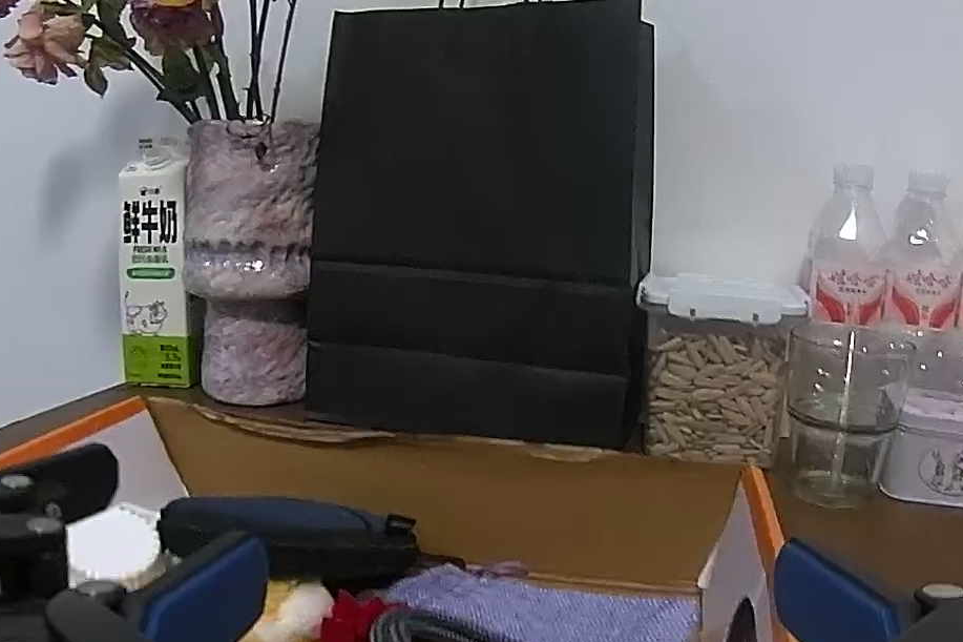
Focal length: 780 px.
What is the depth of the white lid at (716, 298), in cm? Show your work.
Real size ~ 12.1 cm
Edge pixels: (638, 291), (808, 308)
Size in the image = sqrt((808 - 638)**2 + (308 - 291)**2) = 171 px
Distance from the camera = focal length * real size / size in the image = 780 * 12.1 / 171 = 55.2 cm
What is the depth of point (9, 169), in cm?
83.9
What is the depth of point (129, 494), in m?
0.377
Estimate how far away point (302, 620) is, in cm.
25.4
